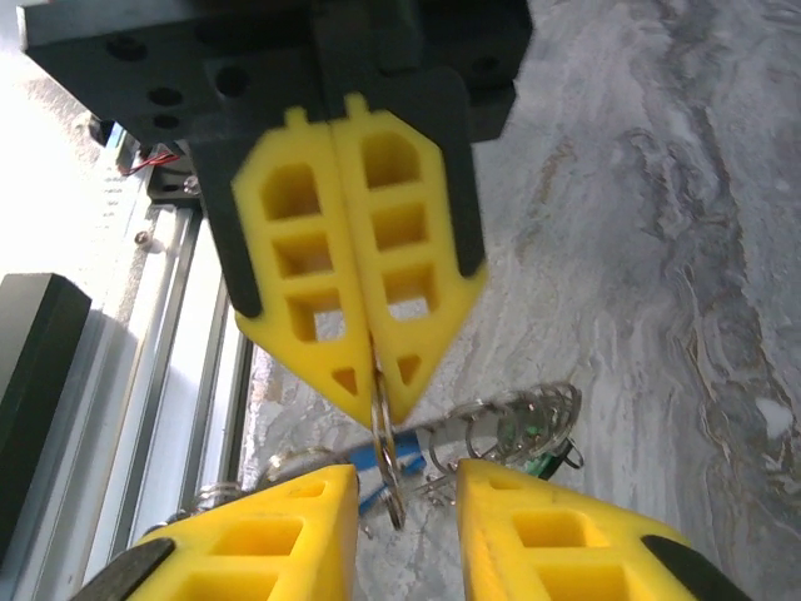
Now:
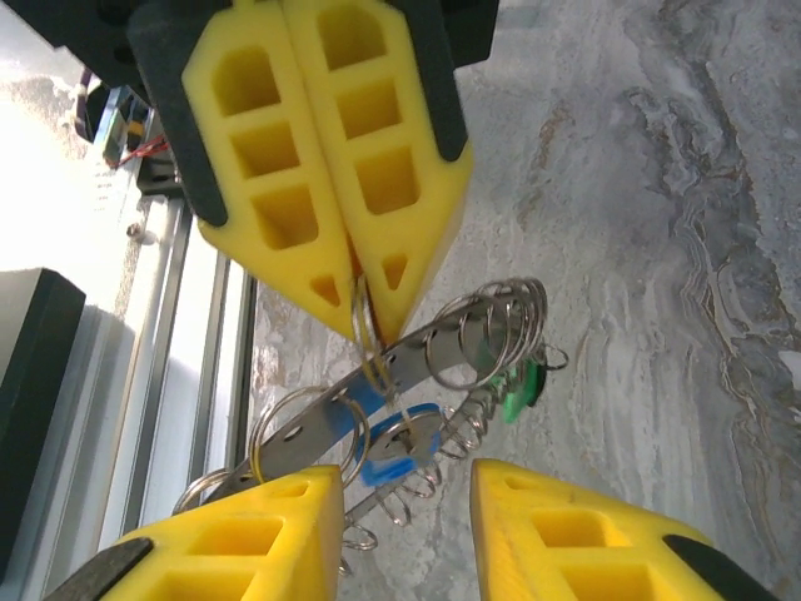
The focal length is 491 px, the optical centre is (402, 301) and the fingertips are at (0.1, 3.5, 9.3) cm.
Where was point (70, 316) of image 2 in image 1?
[76, 321]
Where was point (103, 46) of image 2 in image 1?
[145, 117]
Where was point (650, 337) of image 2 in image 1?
[634, 377]
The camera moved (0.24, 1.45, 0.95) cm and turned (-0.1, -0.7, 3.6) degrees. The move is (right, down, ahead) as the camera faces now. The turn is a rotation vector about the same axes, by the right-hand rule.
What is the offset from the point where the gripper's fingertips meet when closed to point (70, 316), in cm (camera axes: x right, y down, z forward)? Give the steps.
In image 1: (76, 321)
Lens distortion: small
Without the rotation = (76, 321) rotated by (0.1, 0.7, -3.6) degrees = (86, 340)
Shift in y = 340 - 316 = 24 px
Pixels from centre = 340 - 301 = 39 px
Depth = (focal length × move down - pixels from centre × move ahead) / shift = (491 × 1.45 - 39 × 0.95) / 24 = (711.95 - 37.05) / 24 = 674.9 / 24 = 28.1 cm
Right of the camera ≈ -19.2 cm
Down from the camera ≈ 0.9 cm
Offset = (right, down, depth) - fingertips = (-19.2, 0.9, 28.1) - (0.1, 3.5, 9.3) = (-19.3, -2.6, 18.8) cm
If I closed now, would that point be between the fingertips? no
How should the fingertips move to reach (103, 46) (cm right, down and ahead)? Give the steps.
In image 1: (145, 117)
Lens distortion: small
Without the rotation = (145, 117) rotated by (0.1, 0.7, -3.6) degrees = (141, 133)
Shift in y = 133 - 46 = 87 px
Pixels from centre = 133 - 301 = -168 px
Depth = (focal length × move down - pixels from centre × move ahead) / shift = (491 × 1.45 - (-168) × 0.95) / 87 = (711.95 - (-159.6)) / 87 = 871.55 / 87 = 10.0 cm
Right of the camera ≈ -6.2 cm
Down from the camera ≈ -5.3 cm
Offset = (right, down, depth) - fingertips = (-6.2, -5.3, 10.0) - (0.1, 3.5, 9.3) = (-6.3, -8.8, 0.7) cm
If I closed now, would that point be between the fingertips? no
